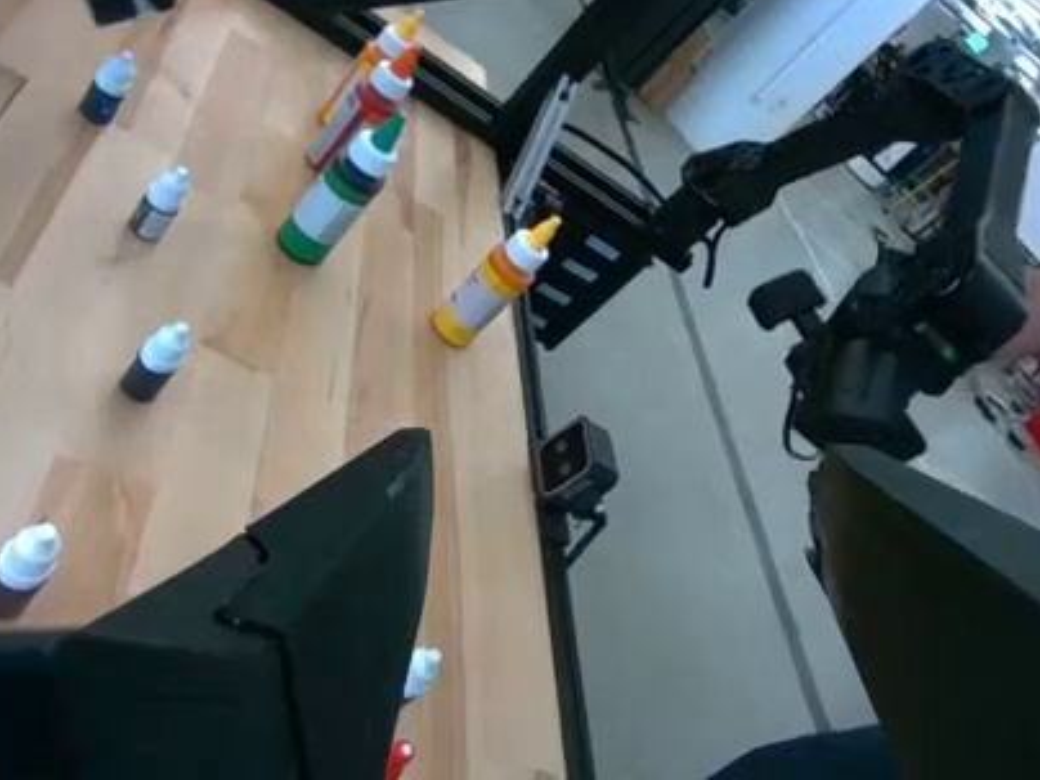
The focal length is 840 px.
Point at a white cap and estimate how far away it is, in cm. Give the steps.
Position in the image: (24, 565)
Opposite edges: (2, 584), (55, 531)
Span in the image = sqrt((55 - 2)**2 + (584 - 531)**2) = 75 px
Actual span ~ 2.4 cm
Depth = focal length * actual span / span in the image = 840 * 2.4 / 75 = 26.9 cm
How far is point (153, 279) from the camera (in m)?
0.429
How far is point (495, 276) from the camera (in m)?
0.531
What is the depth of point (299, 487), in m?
0.404
